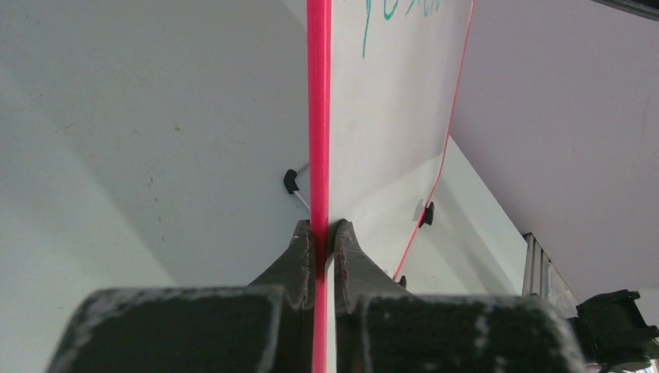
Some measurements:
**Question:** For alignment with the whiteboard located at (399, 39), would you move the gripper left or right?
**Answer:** right

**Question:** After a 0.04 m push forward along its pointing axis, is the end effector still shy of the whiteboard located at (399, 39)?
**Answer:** yes

